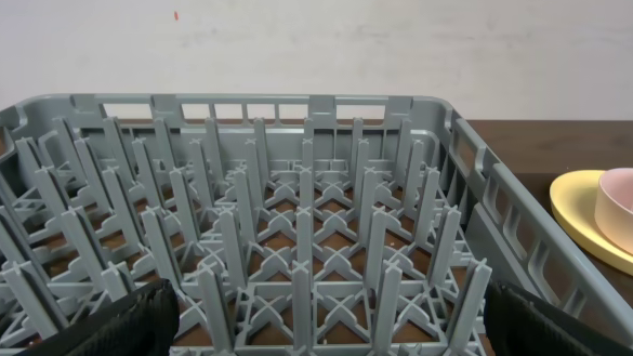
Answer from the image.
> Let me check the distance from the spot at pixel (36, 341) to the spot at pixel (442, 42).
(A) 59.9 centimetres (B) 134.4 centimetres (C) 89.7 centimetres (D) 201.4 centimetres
(A)
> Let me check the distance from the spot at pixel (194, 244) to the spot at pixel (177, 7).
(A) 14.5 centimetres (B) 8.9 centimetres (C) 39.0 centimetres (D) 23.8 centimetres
(C)
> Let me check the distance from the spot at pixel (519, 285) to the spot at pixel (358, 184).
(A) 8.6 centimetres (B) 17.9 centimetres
(B)
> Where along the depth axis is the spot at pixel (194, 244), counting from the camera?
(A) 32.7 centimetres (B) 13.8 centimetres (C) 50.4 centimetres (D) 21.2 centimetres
(A)
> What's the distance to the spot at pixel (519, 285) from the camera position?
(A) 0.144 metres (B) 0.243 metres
(B)
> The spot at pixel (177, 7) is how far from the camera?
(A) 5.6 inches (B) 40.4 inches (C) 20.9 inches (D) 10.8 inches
(C)
